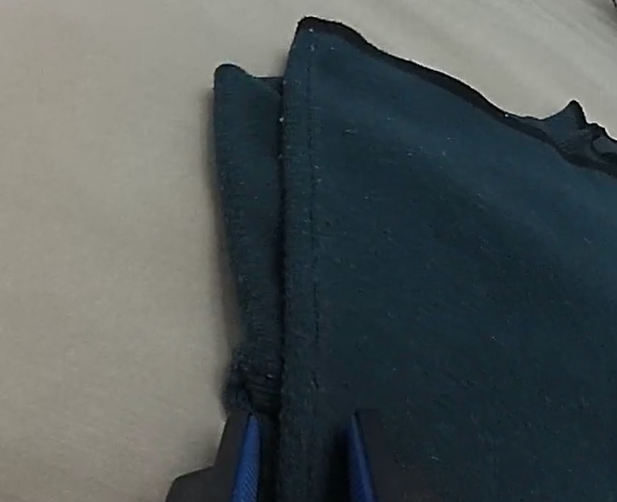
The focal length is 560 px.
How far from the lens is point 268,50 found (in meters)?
0.270

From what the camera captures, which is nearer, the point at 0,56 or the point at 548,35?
the point at 0,56

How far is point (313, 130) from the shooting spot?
209 mm

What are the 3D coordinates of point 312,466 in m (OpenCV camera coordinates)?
(0.001, 0.049, 0.122)

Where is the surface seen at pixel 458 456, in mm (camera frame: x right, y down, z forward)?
(40, 54, 138)

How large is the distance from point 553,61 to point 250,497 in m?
0.444

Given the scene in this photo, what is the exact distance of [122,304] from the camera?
0.150 metres

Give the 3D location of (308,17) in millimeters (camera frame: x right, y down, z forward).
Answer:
(0, -125, 282)

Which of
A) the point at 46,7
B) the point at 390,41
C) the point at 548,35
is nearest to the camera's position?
the point at 46,7

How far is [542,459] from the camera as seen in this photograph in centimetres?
14.6

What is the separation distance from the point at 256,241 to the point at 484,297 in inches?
3.03

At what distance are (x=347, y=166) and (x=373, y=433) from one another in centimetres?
11.1

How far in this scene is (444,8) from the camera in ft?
1.343

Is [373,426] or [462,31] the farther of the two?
[462,31]

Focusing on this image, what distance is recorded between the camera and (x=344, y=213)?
0.183 m

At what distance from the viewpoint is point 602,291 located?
0.667 ft

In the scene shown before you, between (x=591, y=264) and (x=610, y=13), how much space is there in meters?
0.783

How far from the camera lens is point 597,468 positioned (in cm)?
15.0

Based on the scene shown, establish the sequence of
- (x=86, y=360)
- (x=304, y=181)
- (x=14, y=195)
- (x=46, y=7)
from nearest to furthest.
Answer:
(x=86, y=360), (x=14, y=195), (x=304, y=181), (x=46, y=7)

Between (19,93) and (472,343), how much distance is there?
19.0 cm

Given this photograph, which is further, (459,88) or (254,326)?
(459,88)

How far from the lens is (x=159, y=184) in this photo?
18.5 centimetres

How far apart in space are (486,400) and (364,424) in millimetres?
55
